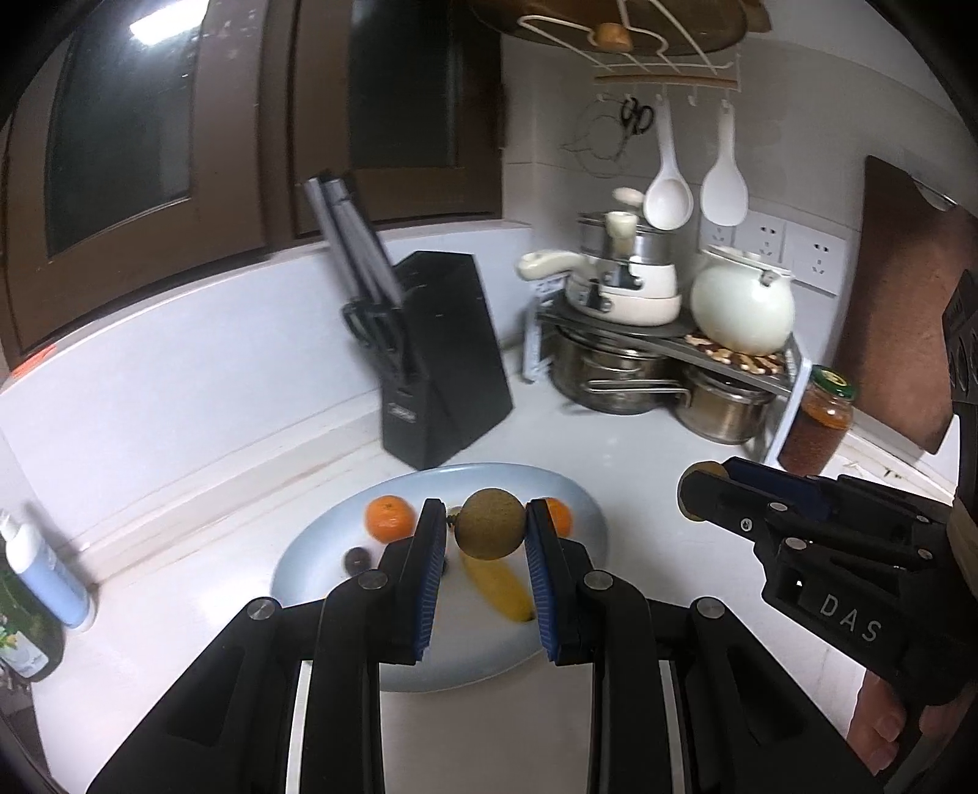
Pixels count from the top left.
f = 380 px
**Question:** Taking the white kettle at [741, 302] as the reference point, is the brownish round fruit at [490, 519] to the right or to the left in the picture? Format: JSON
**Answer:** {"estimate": "left"}

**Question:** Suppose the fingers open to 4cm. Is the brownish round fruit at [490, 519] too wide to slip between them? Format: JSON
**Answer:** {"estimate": false}

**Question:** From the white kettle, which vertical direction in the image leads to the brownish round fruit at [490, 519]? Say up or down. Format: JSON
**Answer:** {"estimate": "down"}

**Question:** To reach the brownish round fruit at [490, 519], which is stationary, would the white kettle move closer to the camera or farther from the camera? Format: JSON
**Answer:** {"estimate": "closer"}

